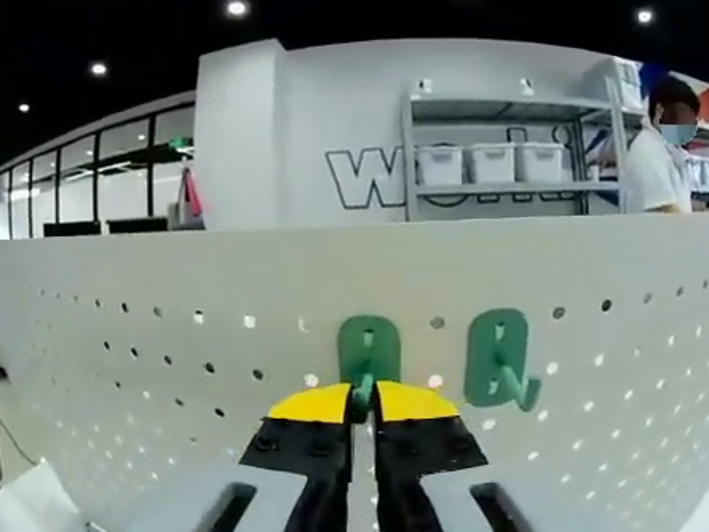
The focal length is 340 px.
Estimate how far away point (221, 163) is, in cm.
237.7
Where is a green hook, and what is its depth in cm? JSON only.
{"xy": [369, 353], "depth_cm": 12.7}
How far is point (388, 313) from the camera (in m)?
0.126
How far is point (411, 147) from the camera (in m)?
1.915
